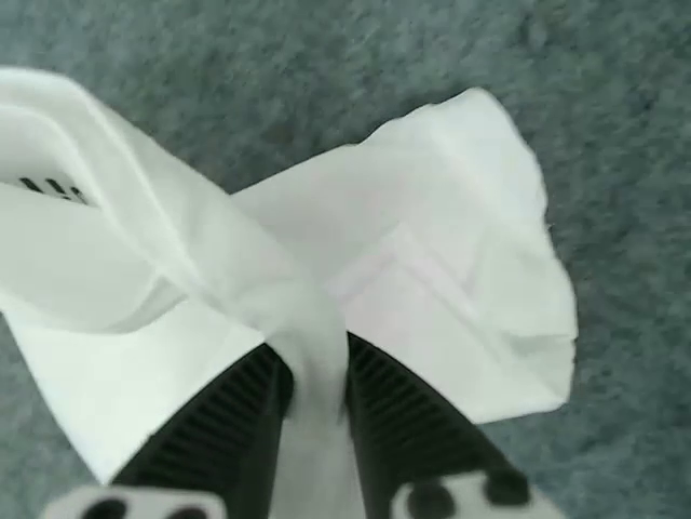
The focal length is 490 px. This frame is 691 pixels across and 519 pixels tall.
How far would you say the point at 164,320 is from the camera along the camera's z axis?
168 mm

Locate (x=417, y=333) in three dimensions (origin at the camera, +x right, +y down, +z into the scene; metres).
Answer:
(0.027, 0.025, 0.160)

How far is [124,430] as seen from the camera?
0.549 ft

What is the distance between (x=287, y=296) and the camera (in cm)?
13.0

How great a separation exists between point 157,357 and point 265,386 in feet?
0.246

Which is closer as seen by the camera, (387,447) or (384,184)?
(387,447)

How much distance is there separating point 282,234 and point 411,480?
9.6 cm

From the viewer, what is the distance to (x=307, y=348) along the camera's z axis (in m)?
0.127

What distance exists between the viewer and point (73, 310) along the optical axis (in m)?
0.168

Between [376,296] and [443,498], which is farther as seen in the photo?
[376,296]

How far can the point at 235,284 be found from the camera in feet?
0.428

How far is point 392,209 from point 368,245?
1.4cm

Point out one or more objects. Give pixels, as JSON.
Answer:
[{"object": "white shirt", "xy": [432, 271]}]

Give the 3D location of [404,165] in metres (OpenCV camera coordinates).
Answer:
(0.022, -0.029, 0.159)

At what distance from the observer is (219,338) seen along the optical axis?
166 millimetres

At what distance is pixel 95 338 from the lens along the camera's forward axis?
0.552 feet

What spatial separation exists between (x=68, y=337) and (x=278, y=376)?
0.096 m

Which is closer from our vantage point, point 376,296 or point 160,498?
point 160,498
